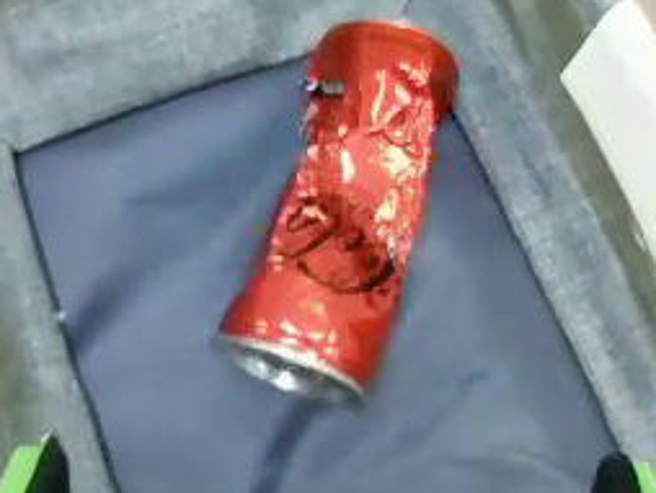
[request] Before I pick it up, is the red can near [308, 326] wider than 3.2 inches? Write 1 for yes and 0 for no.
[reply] 0
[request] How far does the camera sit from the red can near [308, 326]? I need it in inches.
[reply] approx. 11.0 inches
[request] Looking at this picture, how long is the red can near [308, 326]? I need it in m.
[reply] approx. 0.132 meters
